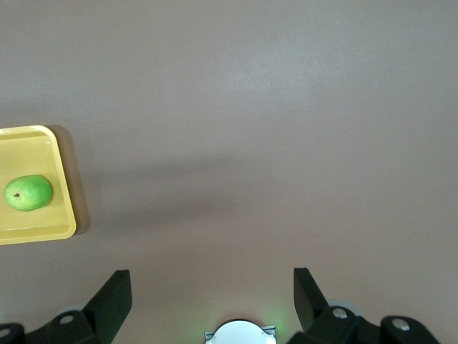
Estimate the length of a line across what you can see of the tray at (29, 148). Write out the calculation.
Physical size ≈ 26.4 cm
Opposite edges: (27, 126), (38, 240)
Size in pixels = √((38 − 27)² + (240 − 126)²) = 115 px
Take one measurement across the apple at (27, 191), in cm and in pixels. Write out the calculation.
Physical size ≈ 7.5 cm
Opposite edges: (22, 176), (33, 209)
Size in pixels = √((33 − 22)² + (209 − 176)²) = 35 px
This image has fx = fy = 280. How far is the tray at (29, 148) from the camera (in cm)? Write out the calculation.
Distance from the camera = focal length × physical size / size in pixels = 280 × 26.4 / 115 = 64.3 cm
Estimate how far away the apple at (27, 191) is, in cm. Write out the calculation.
Distance from the camera = focal length × physical size / size in pixels = 280 × 7.5 / 35 = 60.0 cm
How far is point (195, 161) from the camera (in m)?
0.625
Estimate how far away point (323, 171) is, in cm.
62.3
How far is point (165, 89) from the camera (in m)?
0.592
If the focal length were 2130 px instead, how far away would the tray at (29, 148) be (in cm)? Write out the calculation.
Distance from the camera = focal length × physical size / size in pixels = 2130 × 26.4 / 115 = 489.0 cm
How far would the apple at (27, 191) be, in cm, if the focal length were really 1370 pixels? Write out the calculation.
Distance from the camera = focal length × physical size / size in pixels = 1370 × 7.5 / 35 = 293.6 cm
